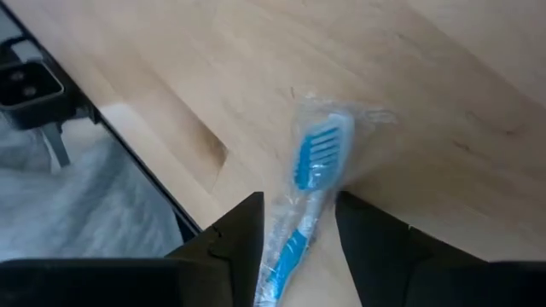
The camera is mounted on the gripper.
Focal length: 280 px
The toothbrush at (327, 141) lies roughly 3.1 cm from the fingertips.
